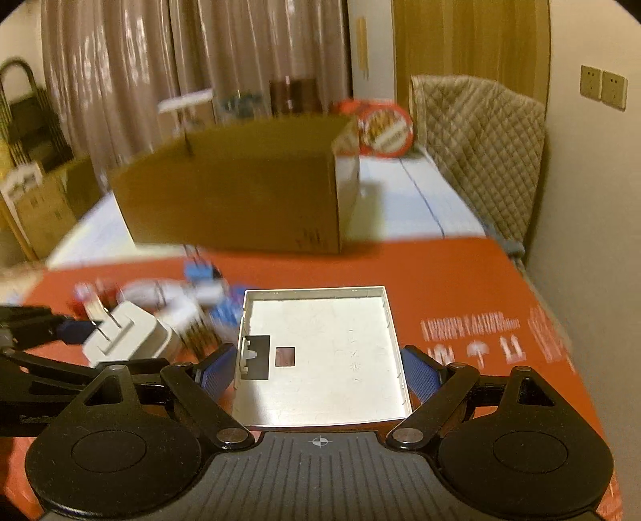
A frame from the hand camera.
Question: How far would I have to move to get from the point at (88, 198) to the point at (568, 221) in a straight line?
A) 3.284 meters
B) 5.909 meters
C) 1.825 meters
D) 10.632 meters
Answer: C)

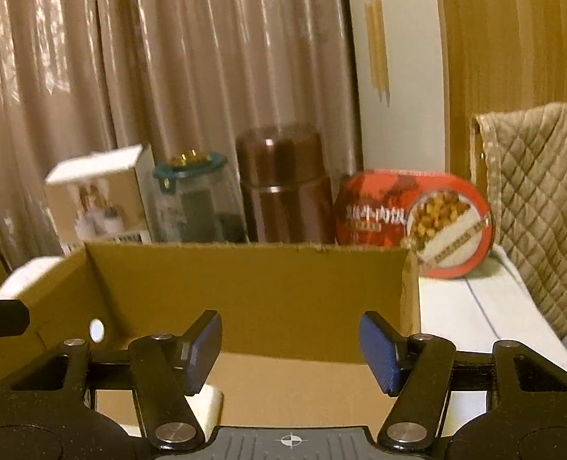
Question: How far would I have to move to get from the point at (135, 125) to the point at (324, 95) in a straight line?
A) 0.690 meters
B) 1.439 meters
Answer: A)

